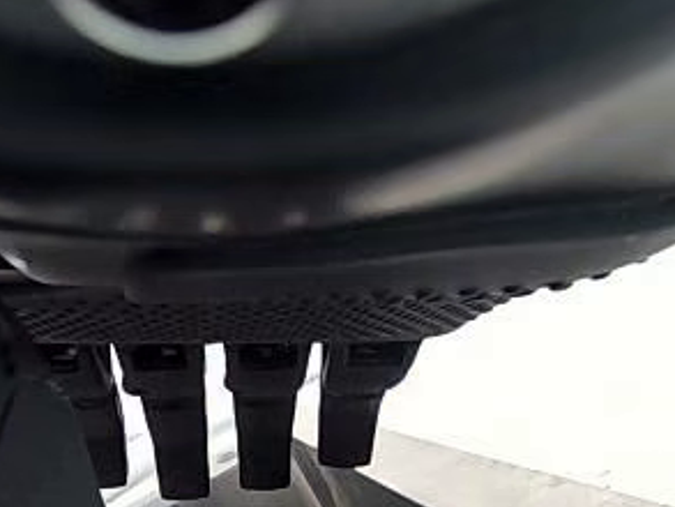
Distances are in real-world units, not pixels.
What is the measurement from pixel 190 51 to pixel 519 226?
0.032 meters

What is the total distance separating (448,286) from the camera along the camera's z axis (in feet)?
0.231

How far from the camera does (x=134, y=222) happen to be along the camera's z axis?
5.5 cm

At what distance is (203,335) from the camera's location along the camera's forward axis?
0.084m

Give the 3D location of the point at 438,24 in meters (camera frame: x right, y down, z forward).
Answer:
(0.006, -0.014, 0.050)

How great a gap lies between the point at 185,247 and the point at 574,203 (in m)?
0.033

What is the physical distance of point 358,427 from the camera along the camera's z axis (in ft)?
0.492

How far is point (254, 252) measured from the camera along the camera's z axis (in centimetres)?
6.2

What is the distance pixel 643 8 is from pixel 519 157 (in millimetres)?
12

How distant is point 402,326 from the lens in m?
0.088

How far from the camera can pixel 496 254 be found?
0.065m

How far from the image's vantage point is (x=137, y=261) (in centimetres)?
6.0

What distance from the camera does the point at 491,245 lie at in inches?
2.52

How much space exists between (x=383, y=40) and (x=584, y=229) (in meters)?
0.026

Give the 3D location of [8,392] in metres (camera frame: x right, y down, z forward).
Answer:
(-0.030, 0.012, 0.058)

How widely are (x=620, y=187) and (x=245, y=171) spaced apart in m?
0.031

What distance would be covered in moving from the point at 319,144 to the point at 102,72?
0.016m

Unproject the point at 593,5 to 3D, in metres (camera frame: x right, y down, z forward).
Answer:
(0.016, -0.015, 0.051)
